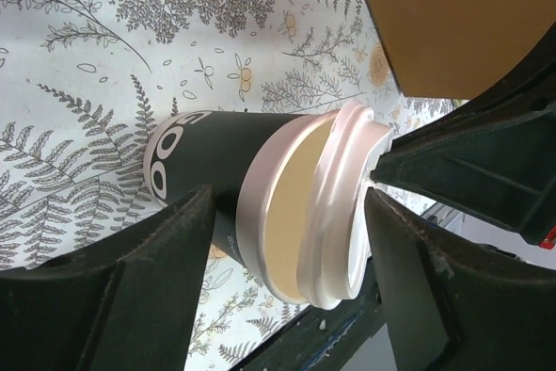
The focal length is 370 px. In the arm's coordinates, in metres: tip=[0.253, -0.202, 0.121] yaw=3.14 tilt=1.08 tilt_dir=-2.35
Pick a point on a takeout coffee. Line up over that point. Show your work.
Takeout coffee: pixel (212, 161)
Going straight down, the gripper lands at: (290, 194)
Error right in the picture ≈ -0.009 m
Error up in the picture ≈ 0.010 m
Picture right, in the arm's axes = (cos(yaw), sin(yaw)) = (cos(3.14), sin(3.14)) = (-1.000, 0.002)
Picture up, in the arm's axes = (-sin(yaw), cos(yaw)) = (-0.002, -1.000)
Move = error right · picture right + error up · picture up = -0.009 · (-1.000, 0.002) + 0.010 · (-0.002, -1.000) = (0.009, -0.010) m
Target = tip + move = (0.253, -0.202) + (0.009, -0.010) = (0.262, -0.212) m
Distance to move = √(0.009² + (-0.010)²) = 0.013 m
Lined up already (within 0.02 m)? 0.013 < 0.02, so yes
